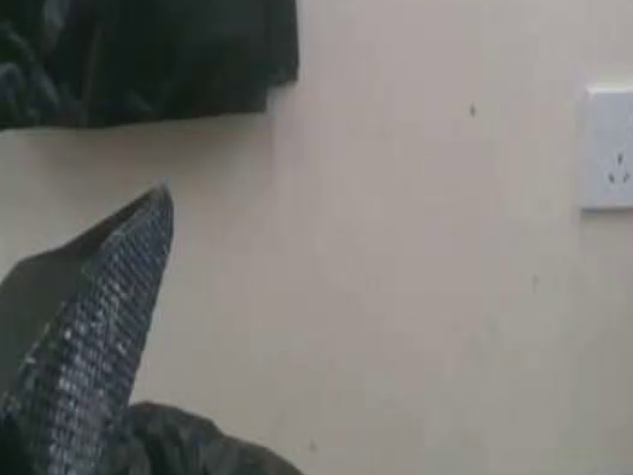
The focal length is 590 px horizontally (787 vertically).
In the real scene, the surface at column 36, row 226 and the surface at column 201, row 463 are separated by 33.8 cm, point to point.
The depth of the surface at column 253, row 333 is 63.9 cm.
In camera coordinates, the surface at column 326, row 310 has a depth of 62.4 cm.
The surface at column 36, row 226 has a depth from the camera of 62.6 cm.
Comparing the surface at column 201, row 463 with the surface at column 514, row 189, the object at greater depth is the surface at column 514, row 189.
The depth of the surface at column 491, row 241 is 58.4 cm.
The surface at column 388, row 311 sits 61.7 cm from the camera.
